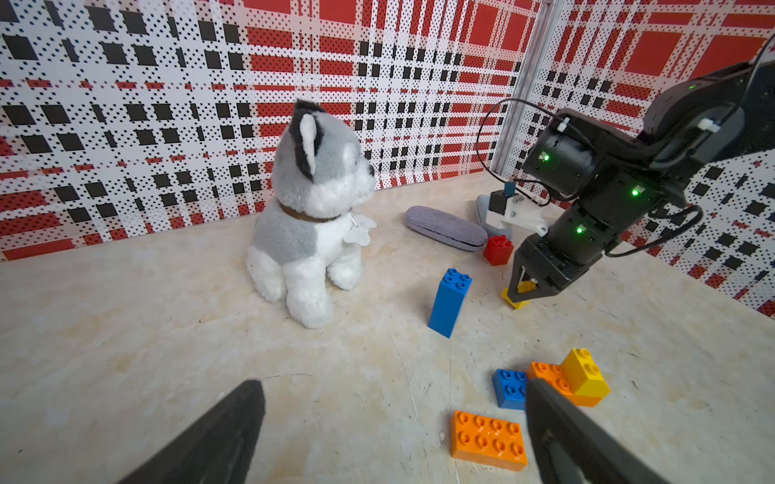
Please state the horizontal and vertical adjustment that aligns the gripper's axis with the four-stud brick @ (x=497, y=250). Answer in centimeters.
In the gripper's frame, pointing the fingers straight at the four-stud brick @ (x=497, y=250) calls for a shift of 18.3 centimeters to the right and 14.1 centimeters down.
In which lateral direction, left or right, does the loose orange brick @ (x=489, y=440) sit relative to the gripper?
That's right.
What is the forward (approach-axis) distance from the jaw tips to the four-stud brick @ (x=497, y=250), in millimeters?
That'd be 348 millimeters.
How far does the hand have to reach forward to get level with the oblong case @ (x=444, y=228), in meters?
0.390 meters forward.
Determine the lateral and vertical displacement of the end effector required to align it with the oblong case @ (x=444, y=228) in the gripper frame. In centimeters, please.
The sideways and vertical offset from the gripper's axis to the oblong case @ (x=444, y=228) is 9.7 centimeters to the right and 12.1 centimeters down.
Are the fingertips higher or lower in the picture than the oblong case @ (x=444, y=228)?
The fingertips are lower in the picture.
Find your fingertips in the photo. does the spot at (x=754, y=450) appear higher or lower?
In the photo, the spot at (x=754, y=450) appears lower than the fingertips.
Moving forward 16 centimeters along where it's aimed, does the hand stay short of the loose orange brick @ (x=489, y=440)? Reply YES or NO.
NO.
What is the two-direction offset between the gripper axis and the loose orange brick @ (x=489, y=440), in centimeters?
The gripper should go 9.0 centimeters to the right and 18.2 centimeters down.
